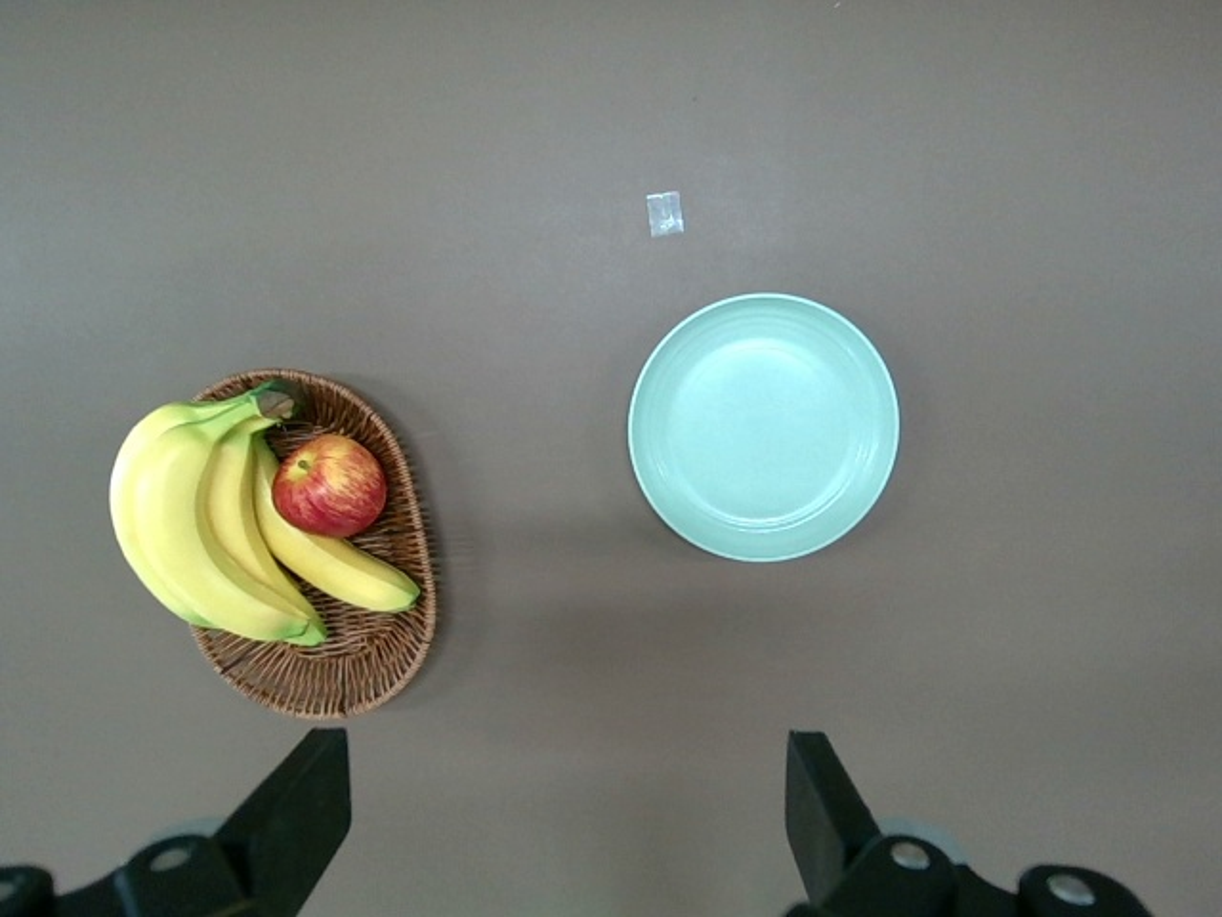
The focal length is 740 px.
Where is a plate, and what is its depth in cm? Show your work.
Location: (766, 409)
Opposite edges: (629, 427), (898, 427)
Size in pixels = 898 - 629 = 269 px
Physical size ≈ 19.5 cm
Distance = focal length · physical size / size in pixels = 740 · 19.5 / 269 = 53.6 cm
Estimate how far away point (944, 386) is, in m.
0.551
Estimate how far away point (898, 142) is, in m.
0.527
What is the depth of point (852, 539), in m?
0.573
